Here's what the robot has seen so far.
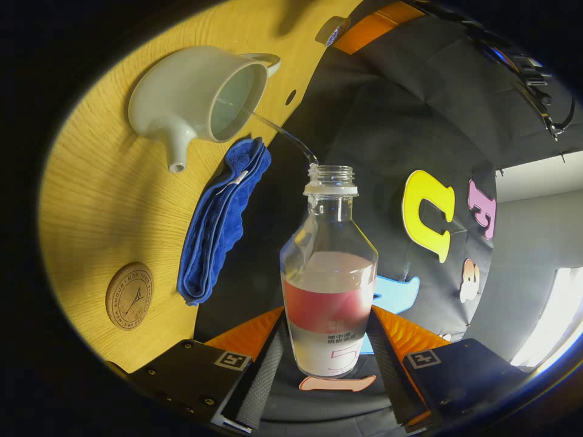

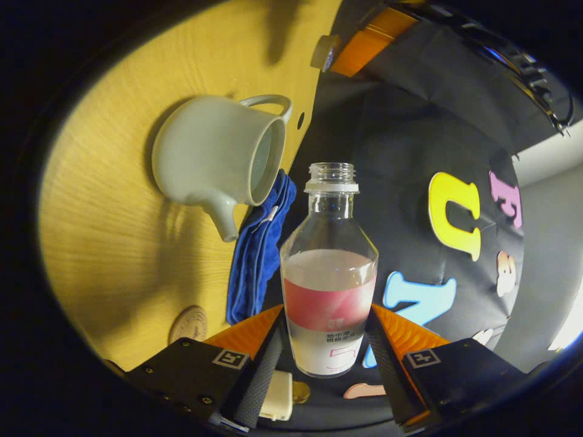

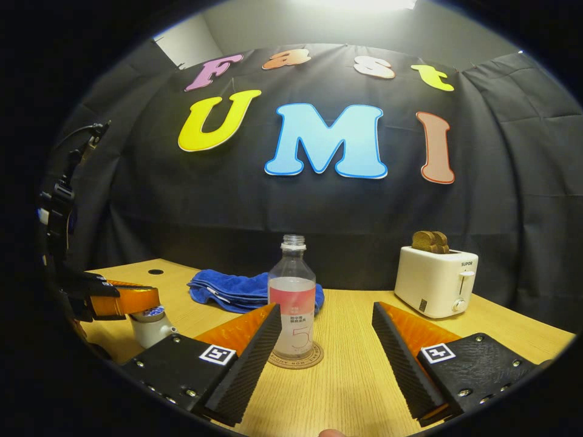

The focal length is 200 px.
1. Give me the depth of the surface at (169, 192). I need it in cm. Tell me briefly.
60.3 centimeters from the camera.
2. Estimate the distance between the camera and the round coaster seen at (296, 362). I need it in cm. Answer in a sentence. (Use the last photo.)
It's 20.8 centimeters away.
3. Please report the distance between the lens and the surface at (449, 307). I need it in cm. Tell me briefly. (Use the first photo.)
Roughly 55.1 centimeters from the viewpoint.
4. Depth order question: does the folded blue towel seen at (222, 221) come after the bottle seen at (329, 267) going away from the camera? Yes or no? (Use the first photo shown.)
Yes
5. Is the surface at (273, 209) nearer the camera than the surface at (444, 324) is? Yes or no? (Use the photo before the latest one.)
Yes
